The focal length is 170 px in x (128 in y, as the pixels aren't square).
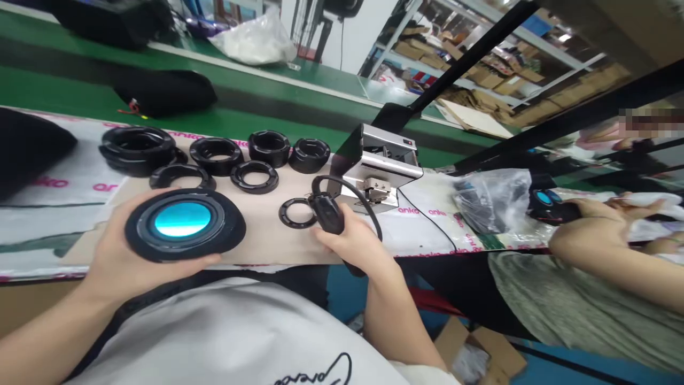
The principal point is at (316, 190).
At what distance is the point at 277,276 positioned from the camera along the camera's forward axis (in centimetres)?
40.1

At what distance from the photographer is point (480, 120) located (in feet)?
3.08

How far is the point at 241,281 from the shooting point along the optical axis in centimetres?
38.9

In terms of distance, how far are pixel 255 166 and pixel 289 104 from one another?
370 millimetres

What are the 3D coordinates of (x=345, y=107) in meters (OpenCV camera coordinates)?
(0.105, -0.392, 0.597)

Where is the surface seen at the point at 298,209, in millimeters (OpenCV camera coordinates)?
(-36, 50, 332)

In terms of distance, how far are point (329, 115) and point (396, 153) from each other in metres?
0.33

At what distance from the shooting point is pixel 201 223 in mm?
149

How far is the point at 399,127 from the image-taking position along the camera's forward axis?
461 millimetres

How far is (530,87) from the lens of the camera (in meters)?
1.76

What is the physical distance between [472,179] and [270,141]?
1.855ft

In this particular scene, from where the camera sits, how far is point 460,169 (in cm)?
52.5

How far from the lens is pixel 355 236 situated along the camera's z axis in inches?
8.78

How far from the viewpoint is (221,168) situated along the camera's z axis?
317mm

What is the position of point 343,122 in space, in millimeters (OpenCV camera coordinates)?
(88, -295, 544)
